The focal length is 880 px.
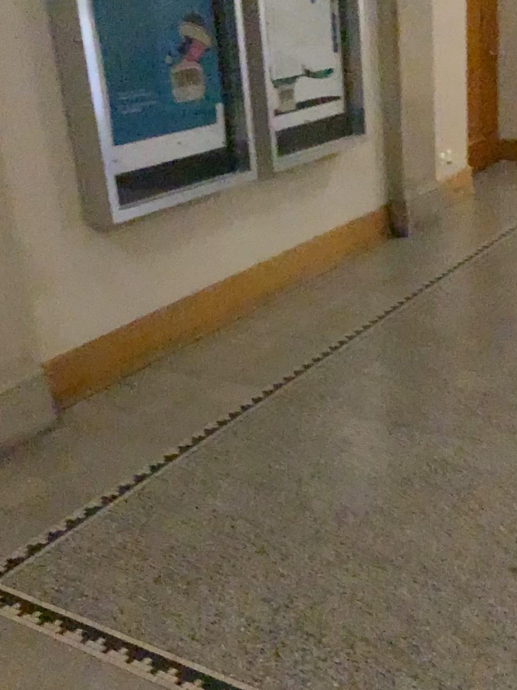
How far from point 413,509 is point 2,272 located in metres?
1.78

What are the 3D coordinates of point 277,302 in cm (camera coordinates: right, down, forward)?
(10, -24, 490)

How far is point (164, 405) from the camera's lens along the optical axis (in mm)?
3671

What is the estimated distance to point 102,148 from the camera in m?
3.69

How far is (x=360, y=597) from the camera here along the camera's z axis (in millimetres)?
2349

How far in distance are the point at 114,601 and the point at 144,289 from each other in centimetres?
203

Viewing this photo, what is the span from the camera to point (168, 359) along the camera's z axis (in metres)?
4.18

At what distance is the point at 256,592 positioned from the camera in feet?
7.90

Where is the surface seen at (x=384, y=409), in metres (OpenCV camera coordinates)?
(0.49, 0.25, 3.41)

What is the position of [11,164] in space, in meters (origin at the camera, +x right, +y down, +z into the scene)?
(-0.96, -0.70, 3.41)

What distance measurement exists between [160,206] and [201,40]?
2.78 ft

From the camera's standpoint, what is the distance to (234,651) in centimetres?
218

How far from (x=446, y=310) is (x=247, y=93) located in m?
1.50

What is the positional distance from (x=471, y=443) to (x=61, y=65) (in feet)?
7.17

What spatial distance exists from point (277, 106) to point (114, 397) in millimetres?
1948

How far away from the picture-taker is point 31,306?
360 cm

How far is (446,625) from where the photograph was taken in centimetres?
220

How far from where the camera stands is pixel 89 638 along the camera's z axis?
228cm
